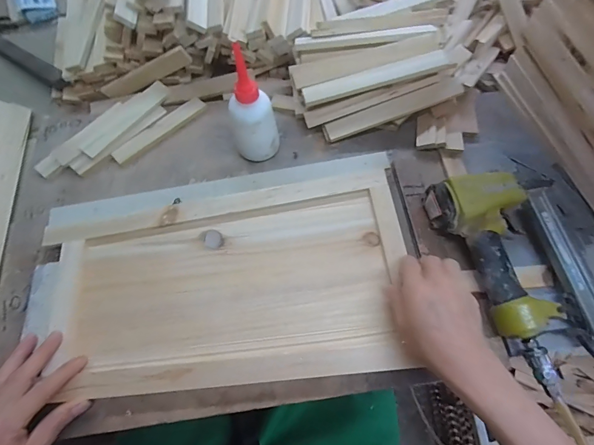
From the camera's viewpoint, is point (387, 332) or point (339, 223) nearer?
point (387, 332)

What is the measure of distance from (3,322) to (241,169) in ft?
1.14

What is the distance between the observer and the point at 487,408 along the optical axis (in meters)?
0.27

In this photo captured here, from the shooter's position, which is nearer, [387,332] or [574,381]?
[387,332]

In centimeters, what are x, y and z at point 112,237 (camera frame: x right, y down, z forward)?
(-23.4, 1.9, 43.9)

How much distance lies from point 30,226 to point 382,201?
0.48 metres

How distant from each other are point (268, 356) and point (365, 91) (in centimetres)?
38.1

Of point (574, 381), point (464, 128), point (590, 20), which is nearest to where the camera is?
point (590, 20)

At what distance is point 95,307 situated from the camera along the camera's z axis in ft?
1.33

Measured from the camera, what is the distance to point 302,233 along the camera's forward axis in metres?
0.44

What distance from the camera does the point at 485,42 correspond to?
1.697 feet

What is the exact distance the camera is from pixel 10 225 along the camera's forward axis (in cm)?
48.2

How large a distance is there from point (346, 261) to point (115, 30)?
479 millimetres

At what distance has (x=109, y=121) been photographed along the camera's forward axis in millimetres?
530

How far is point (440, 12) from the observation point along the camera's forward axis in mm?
512

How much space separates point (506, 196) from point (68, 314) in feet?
1.76

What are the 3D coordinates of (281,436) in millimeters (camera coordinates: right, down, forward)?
(-18, 266, 417)

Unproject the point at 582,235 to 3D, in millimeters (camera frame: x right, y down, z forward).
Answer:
(383, 17, 427)

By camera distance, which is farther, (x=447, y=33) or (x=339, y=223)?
(x=447, y=33)

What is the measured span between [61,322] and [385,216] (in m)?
0.41

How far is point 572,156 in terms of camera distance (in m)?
0.45

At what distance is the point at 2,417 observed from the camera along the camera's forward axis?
32.7 centimetres

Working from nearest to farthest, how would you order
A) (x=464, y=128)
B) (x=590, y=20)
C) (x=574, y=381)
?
(x=590, y=20), (x=464, y=128), (x=574, y=381)
